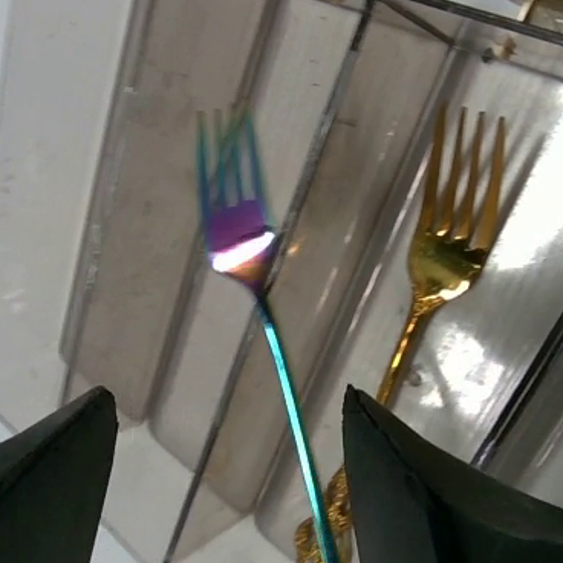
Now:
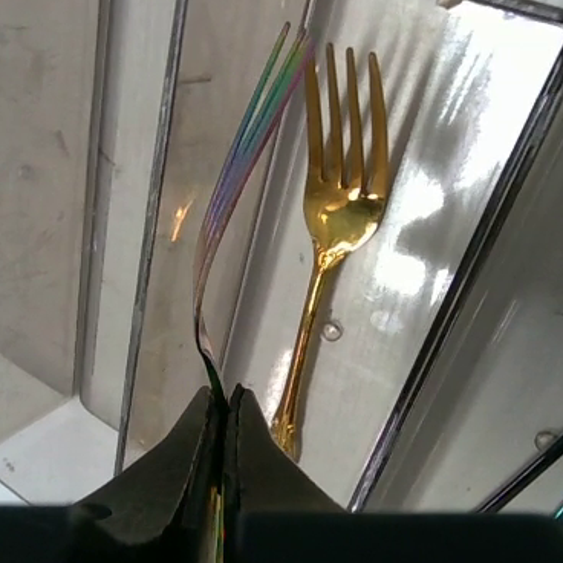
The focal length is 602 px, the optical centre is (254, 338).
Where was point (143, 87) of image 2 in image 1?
[271, 142]
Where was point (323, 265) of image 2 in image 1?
[419, 310]
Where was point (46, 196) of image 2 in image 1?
[167, 224]
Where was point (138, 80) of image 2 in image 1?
[268, 135]
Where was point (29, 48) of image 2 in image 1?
[185, 93]
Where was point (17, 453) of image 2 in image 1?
hidden
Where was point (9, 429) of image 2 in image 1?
hidden
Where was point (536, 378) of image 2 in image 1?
out of view
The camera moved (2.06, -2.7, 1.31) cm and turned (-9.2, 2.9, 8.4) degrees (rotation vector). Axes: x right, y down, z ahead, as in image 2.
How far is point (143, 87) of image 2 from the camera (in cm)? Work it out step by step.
Match in image 1: (271, 142)
Lens distortion: small
Corrected for the turn = (271, 142) rotated by (9.2, -2.9, -8.4) degrees = (202, 30)
Parallax in x = 202 − 143 = 59 px
Pixels from centre = 202 − 254 = -52 px
Depth = (focal length × move right − pixels from centre × move ahead) / parallax = (602 × 2.06 − (-52) × 1.31) / 59 = (1240.12 − (-68.12)) / 59 = 1308.24 / 59 = 22.2 cm
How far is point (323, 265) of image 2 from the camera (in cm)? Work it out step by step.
Match in image 1: (419, 310)
Lens distortion: small
Corrected for the turn = (419, 310) rotated by (9.2, -2.9, -8.4) degrees = (377, 191)
Parallax in y = 191 − 265 = -74 px
Pixels from centre = 191 − 338 = -147 px
Depth = (focal length × move down − pixels from centre × move ahead) / parallax = (602 × (-2.7) − (-147) × 1.31) / (-74) = (-1625.4 − (-192.57)) / (-74) = -1432.83 / (-74) = 19.4 cm
